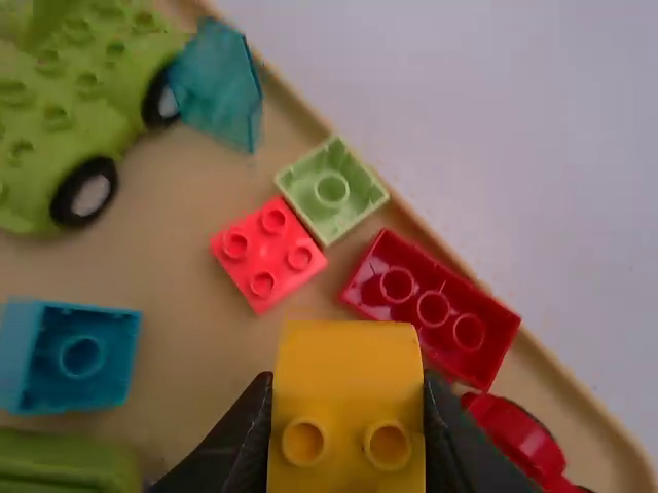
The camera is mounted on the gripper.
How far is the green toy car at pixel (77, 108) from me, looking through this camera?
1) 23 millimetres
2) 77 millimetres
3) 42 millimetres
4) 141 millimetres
4)
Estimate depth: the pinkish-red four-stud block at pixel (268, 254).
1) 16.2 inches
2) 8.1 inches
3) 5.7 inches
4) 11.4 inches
3)
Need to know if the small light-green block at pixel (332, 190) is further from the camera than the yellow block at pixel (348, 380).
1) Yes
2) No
1)
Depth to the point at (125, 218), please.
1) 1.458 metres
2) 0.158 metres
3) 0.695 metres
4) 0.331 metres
2)
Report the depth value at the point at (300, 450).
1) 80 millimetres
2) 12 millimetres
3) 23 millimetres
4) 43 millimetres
1)
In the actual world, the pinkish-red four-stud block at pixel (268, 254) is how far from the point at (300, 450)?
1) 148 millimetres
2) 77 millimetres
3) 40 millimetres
2)
